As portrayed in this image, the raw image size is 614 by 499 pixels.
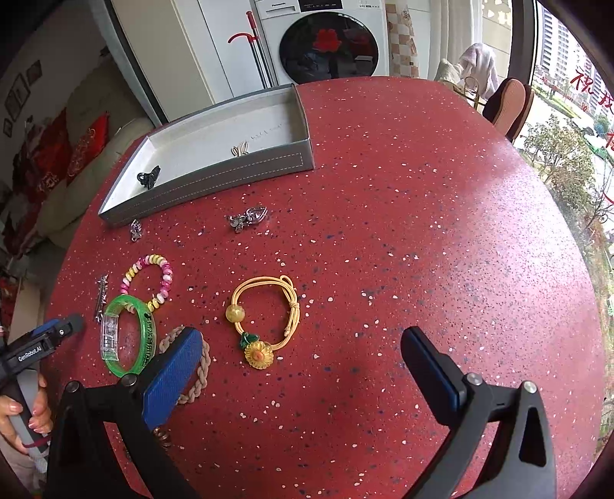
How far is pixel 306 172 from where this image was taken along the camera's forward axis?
0.750 feet

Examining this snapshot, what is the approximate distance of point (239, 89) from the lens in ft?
3.404

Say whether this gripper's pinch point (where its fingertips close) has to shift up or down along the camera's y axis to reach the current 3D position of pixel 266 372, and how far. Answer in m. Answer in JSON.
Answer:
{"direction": "down", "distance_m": 0.036}

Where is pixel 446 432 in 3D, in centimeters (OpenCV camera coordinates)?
(9.1, 10.6, 9.8)

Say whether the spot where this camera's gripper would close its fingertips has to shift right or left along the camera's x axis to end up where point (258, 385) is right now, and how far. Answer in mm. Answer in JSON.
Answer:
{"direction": "left", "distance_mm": 29}

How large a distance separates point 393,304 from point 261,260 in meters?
0.104

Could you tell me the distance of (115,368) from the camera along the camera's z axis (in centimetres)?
14.5

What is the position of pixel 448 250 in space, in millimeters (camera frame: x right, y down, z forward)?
(116, -10, 159)

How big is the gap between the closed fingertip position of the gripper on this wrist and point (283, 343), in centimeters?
2.6

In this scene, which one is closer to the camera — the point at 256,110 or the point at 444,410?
the point at 444,410

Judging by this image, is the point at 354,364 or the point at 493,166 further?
the point at 493,166

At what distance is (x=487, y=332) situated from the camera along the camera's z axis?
0.401ft

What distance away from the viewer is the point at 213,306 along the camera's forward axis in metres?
0.173

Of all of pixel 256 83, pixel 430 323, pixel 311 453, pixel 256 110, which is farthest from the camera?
pixel 256 83

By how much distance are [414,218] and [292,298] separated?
0.118 meters

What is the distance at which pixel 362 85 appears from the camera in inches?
13.47

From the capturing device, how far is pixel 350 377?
0.431 ft

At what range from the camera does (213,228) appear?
213 mm

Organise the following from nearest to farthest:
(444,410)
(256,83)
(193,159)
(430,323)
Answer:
(444,410) → (430,323) → (193,159) → (256,83)

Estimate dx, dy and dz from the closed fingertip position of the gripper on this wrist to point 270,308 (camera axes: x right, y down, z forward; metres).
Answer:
(-0.022, -0.004, 0.035)

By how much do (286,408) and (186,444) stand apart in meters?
0.086

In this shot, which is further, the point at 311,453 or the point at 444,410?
the point at 311,453

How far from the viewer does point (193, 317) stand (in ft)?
0.560

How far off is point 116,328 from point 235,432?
5.97 inches

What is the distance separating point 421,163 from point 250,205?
0.603 ft

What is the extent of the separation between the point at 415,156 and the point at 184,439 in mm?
338

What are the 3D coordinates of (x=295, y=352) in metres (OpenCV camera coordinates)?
(-0.003, 0.058, 0.146)
